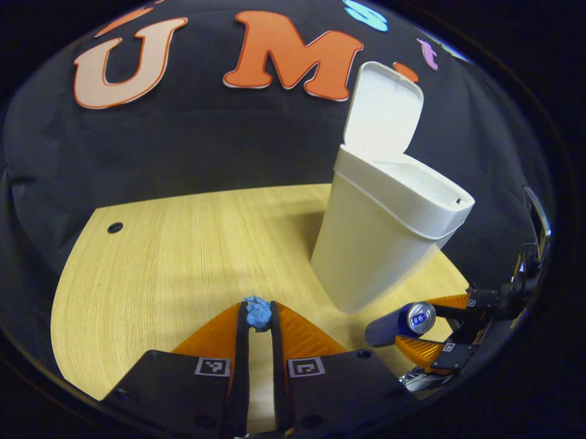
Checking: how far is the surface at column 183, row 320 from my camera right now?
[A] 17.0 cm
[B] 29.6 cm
A
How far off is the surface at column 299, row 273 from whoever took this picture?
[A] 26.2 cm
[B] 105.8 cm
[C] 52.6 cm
A
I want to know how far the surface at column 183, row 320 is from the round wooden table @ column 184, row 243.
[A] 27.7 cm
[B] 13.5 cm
B
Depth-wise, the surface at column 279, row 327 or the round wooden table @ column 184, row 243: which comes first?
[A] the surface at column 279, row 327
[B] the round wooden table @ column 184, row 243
A
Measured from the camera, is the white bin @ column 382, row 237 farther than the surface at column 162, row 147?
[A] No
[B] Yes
A
